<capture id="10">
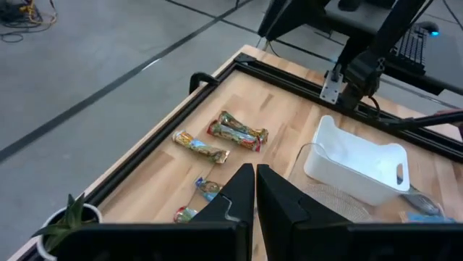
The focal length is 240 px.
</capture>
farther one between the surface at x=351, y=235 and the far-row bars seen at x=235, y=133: far-row bars seen at x=235, y=133
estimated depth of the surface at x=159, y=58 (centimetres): 225
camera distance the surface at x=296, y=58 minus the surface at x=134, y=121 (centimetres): 101
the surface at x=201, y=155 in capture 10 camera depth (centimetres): 52
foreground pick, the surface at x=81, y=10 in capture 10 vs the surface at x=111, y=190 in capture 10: surface at x=111, y=190 in capture 10
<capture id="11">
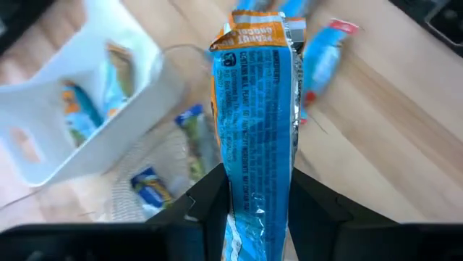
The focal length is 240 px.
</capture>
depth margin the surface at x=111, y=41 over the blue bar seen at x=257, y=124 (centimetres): 22
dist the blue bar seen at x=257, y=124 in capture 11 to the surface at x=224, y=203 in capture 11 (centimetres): 3
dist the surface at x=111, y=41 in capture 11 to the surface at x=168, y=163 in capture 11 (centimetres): 18
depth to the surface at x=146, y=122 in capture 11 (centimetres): 28
